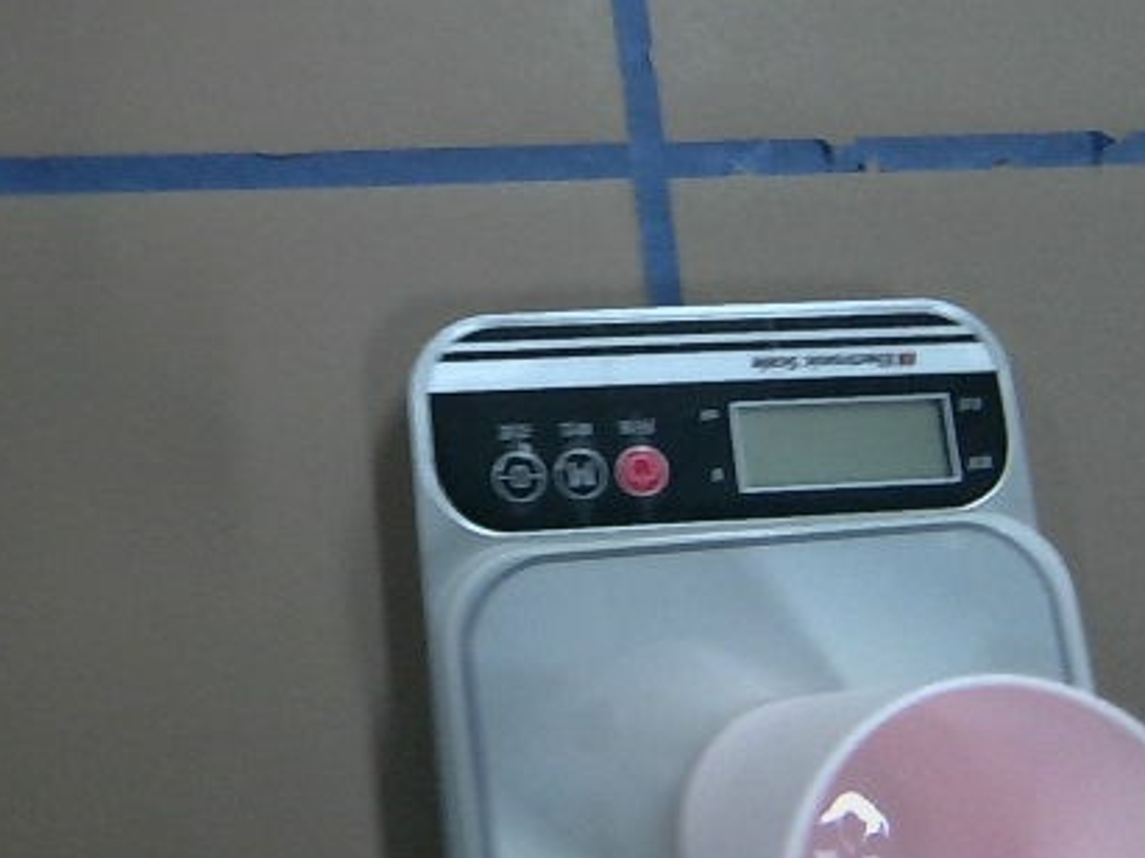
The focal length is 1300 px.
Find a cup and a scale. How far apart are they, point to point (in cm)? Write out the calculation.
Cup: pixel (984, 812), depth ≈ 25.4 cm
Scale: pixel (700, 513), depth ≈ 30.6 cm
Difference in the image plane ≈ 6.7 cm
Depth difference = 30.6 - 25.4 = 5.2 cm
Total distance = √(difference in the image plane² + depth difference²) = √(6.7² + 5.2²) = 8.5 cm
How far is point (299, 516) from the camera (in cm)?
31.6
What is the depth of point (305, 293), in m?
0.33
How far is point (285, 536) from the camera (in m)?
0.31
